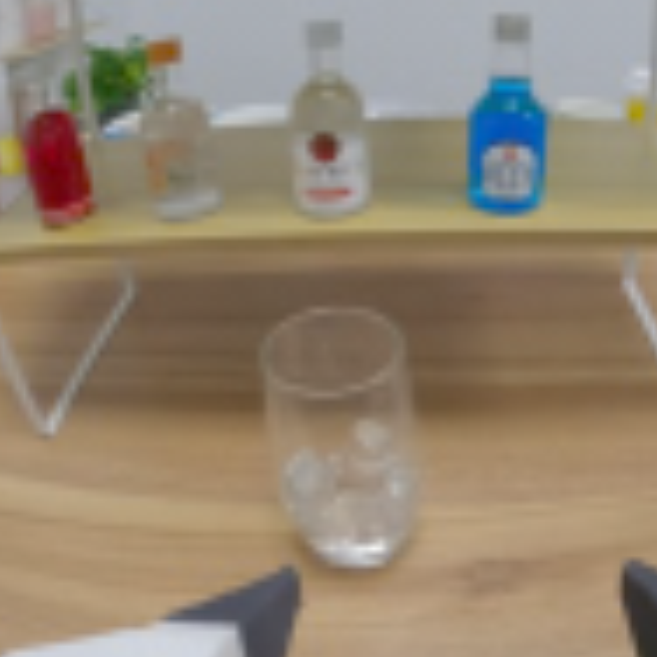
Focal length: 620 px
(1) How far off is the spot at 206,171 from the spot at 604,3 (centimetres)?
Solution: Straight line: 197.4 centimetres.
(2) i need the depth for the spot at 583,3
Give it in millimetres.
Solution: It's 1718 millimetres away.
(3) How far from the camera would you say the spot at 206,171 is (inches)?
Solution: About 12.5 inches.
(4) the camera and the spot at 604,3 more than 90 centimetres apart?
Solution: Yes
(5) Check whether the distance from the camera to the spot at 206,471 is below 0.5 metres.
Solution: Yes
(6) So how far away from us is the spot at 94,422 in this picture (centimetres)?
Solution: Estimated at 43.9 centimetres.
